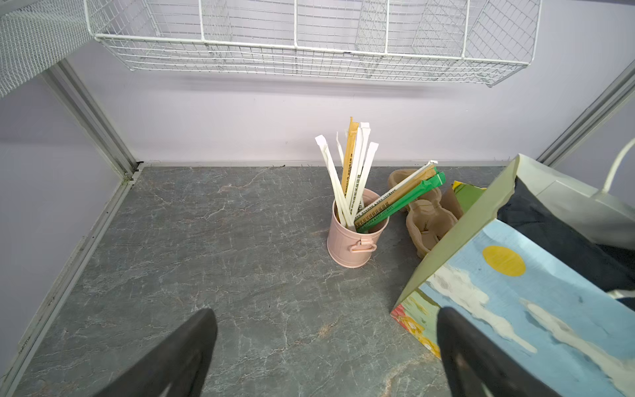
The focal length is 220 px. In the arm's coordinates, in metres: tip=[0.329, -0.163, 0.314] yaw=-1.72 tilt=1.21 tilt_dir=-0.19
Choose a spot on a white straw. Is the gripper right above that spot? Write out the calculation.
White straw: pixel (373, 145)
Where the gripper would land: (300, 389)
Offset right in the picture ~ 0.099 m
Offset up in the picture ~ 0.272 m
Picture right, in the arm's axes = (cos(yaw), sin(yaw)) = (cos(-1.72), sin(-1.72)) = (-0.149, -0.989)
Picture up, in the arm's axes = (-sin(yaw), cos(yaw)) = (0.989, -0.149)
Move = offset right * picture right + offset up * picture up = 0.099 * (-0.149, -0.989) + 0.272 * (0.989, -0.149) = (0.254, -0.138) m
New position = tip + move = (0.329, -0.163) + (0.254, -0.138) = (0.583, -0.301) m
Distance to move = sqrt(0.254**2 + (-0.138)**2) = 0.289 m
Lined up (within 0.02 m)? 0.289 >= 0.02, so no
